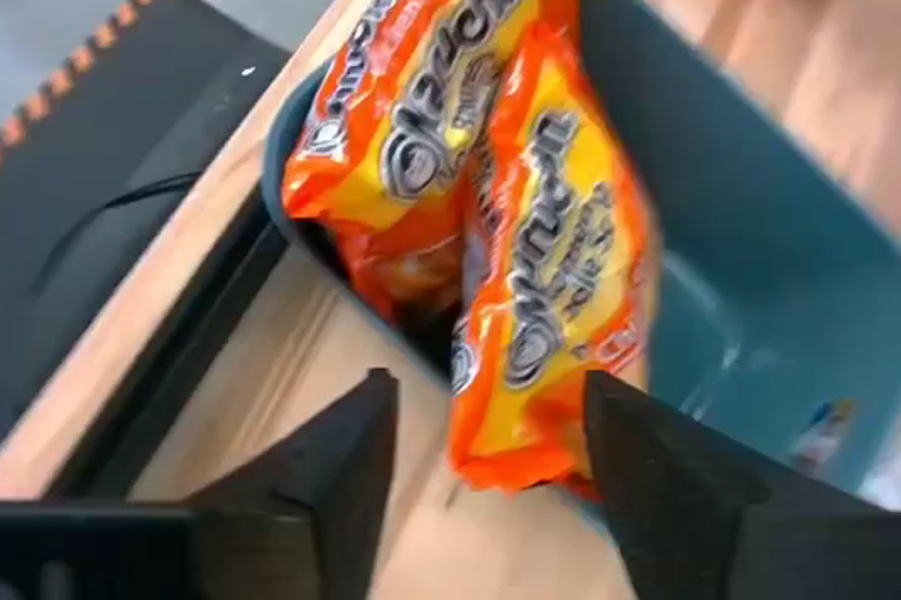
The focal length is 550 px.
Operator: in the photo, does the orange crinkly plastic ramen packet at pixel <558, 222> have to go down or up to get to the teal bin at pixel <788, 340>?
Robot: down
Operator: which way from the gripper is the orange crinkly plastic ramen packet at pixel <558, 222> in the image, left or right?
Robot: right
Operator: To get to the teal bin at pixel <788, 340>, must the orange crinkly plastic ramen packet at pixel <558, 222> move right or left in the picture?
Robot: right
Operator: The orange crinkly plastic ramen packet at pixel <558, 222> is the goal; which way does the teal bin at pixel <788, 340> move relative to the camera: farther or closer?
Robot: closer
